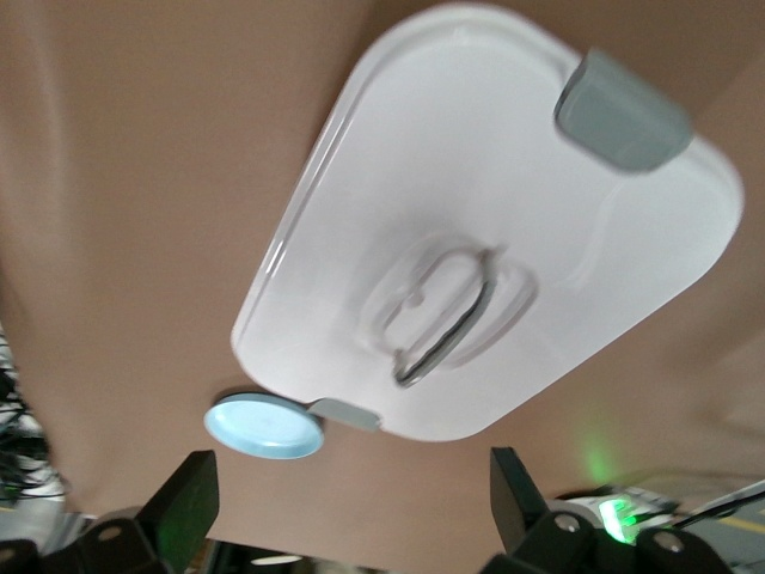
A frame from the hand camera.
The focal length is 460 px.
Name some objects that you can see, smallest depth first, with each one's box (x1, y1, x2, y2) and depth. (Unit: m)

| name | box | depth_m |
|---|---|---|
| white plastic container | [232, 6, 743, 441] | 0.281 |
| light blue round lid | [204, 393, 323, 459] | 0.723 |

